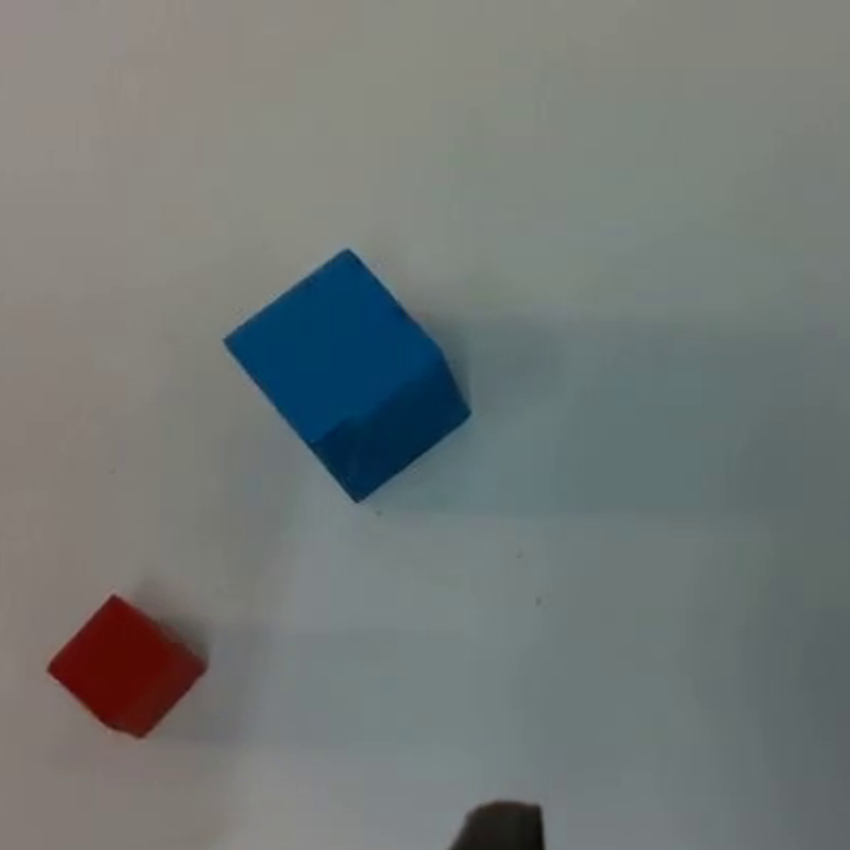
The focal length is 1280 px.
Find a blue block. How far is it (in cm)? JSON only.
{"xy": [339, 358], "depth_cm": 38.8}
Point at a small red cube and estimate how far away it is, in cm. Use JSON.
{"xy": [123, 664], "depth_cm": 38.7}
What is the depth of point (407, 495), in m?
0.427
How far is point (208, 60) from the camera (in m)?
0.488
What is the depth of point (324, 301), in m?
0.395
